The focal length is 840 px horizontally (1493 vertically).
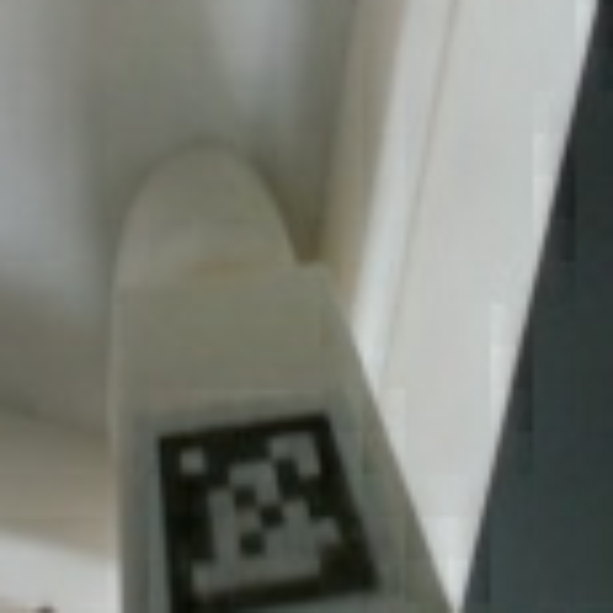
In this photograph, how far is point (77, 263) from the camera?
14.3cm

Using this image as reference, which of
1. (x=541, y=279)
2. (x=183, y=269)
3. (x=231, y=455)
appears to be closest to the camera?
(x=231, y=455)

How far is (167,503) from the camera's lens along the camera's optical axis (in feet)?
0.296

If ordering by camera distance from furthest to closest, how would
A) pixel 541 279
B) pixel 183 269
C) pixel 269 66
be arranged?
pixel 541 279
pixel 269 66
pixel 183 269

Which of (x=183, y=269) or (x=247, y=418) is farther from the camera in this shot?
(x=183, y=269)

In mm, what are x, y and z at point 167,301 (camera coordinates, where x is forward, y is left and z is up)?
(112, 19, 0)

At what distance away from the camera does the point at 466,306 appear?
0.436 feet

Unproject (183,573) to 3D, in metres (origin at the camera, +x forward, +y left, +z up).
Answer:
(0.085, 0.012, -0.015)

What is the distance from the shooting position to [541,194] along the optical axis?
0.430 feet

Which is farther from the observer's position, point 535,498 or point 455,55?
point 535,498

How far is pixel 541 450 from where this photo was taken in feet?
0.576

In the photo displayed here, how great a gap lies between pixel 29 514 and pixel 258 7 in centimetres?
6.0

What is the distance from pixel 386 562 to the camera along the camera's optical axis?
0.267ft

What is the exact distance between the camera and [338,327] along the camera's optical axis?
0.111m

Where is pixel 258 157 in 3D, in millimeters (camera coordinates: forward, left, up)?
(147, 8, 15)

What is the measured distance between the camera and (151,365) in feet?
0.341

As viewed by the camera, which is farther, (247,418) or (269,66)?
(269,66)

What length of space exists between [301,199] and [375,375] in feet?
0.088

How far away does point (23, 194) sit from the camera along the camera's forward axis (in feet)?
0.457

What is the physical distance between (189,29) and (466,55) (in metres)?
0.046

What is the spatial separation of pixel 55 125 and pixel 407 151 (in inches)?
2.31

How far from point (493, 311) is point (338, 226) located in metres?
0.026
